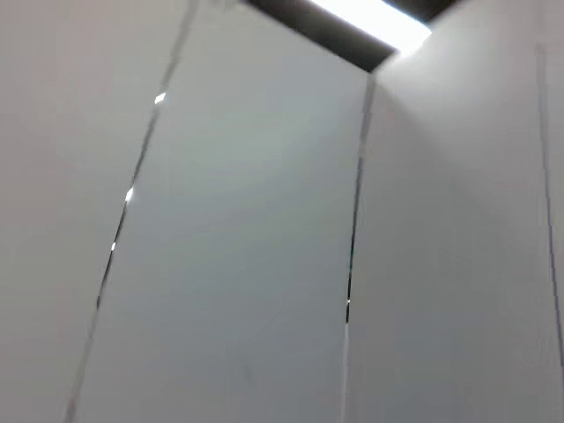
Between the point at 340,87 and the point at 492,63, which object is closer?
the point at 492,63

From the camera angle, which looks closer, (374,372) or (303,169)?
(374,372)

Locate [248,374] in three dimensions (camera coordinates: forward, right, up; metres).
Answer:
(0.779, -0.058, -0.236)

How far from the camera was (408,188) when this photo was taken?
892 mm

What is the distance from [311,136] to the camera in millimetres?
965

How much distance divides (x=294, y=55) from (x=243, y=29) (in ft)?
0.347

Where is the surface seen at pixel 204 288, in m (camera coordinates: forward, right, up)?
(0.788, -0.123, -0.112)

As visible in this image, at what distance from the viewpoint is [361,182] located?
0.991 m

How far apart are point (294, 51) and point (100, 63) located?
36.2cm

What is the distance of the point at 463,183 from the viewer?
0.803 metres

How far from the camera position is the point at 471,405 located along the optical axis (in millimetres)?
656

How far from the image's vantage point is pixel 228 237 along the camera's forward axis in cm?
82.9

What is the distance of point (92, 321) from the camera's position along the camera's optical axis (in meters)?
0.707

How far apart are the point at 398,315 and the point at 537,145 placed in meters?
0.306

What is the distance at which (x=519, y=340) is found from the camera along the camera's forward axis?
63.7 centimetres

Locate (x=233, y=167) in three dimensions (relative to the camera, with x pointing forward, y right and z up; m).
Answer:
(0.869, -0.090, 0.073)

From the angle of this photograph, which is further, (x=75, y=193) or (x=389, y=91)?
(x=389, y=91)

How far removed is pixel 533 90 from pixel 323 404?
0.552 m

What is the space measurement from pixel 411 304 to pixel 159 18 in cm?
60.9

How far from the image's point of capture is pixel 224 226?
831 millimetres

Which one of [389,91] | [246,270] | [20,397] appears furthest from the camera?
[389,91]

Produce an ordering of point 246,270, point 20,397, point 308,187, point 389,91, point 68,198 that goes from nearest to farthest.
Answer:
point 20,397, point 68,198, point 246,270, point 308,187, point 389,91

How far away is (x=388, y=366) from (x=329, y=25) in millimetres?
2100
